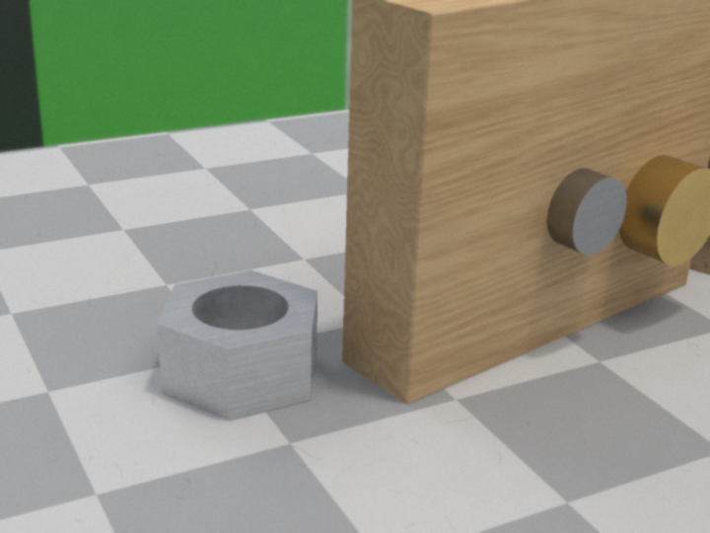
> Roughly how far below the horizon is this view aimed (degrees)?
25
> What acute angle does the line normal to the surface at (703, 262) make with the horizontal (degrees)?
2
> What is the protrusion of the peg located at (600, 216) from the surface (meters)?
0.009
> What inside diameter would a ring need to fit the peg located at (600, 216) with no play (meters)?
0.022
